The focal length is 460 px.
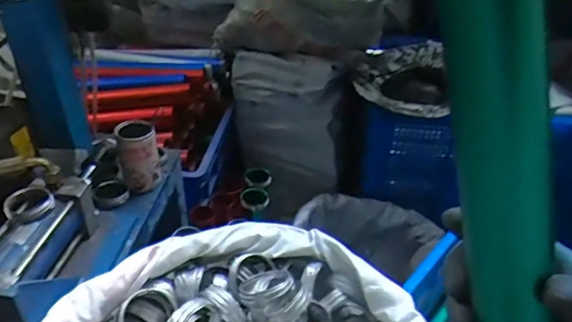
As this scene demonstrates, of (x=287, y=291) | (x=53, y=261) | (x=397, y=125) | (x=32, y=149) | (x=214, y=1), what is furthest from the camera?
(x=214, y=1)

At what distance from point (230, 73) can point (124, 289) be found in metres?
0.834

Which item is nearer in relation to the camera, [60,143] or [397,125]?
[60,143]

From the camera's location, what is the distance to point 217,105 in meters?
1.198

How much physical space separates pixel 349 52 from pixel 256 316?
2.467 feet

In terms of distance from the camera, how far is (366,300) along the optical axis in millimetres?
480

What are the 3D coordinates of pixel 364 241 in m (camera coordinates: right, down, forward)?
(0.208, 0.212, 1.213)

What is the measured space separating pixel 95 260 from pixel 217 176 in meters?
0.475

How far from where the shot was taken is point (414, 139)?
1.034 metres

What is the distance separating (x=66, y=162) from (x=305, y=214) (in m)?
0.554

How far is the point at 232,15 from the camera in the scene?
1.157 meters

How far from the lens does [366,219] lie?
1174 millimetres

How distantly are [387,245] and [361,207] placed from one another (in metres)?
0.125

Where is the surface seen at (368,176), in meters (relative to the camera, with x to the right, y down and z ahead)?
(0.213, 0.041, 1.180)

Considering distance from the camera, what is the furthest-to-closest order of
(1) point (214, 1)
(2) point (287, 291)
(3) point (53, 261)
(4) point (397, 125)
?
(1) point (214, 1)
(4) point (397, 125)
(3) point (53, 261)
(2) point (287, 291)

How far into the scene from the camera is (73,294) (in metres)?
0.461

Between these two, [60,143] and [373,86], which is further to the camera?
[373,86]

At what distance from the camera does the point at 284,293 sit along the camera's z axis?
0.471 meters

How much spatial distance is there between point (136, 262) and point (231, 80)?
2.587 ft

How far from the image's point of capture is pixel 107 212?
732 mm

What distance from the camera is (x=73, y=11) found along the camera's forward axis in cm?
74.4

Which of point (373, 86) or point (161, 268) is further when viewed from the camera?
point (373, 86)

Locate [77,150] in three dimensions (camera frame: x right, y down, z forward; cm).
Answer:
(-35.0, -1.8, 77.0)
